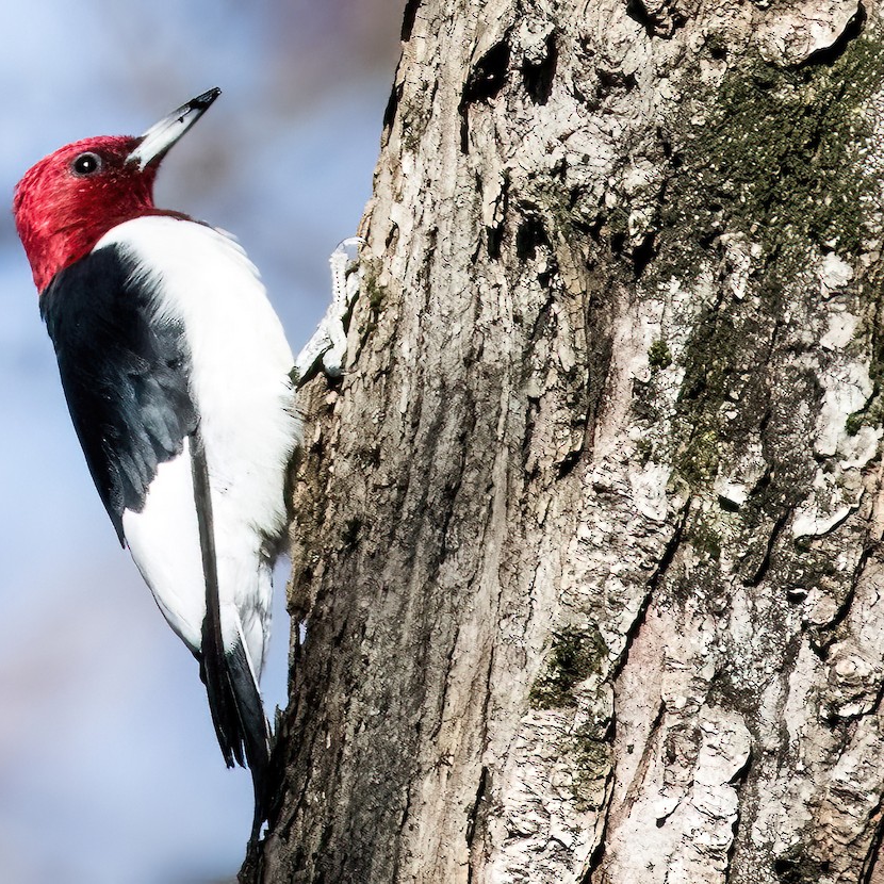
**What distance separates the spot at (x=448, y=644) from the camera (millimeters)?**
362 millimeters or so.

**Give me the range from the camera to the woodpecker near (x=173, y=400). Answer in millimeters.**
Roughly 494 millimeters from the viewpoint.

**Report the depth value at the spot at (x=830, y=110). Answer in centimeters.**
Approximately 33.4 centimeters.

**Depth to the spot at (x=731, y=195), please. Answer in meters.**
The spot at (x=731, y=195) sits about 0.340 meters away.

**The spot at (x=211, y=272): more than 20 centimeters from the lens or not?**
yes

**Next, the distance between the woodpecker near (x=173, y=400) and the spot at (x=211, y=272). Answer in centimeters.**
Somewhere around 3.7 centimeters.

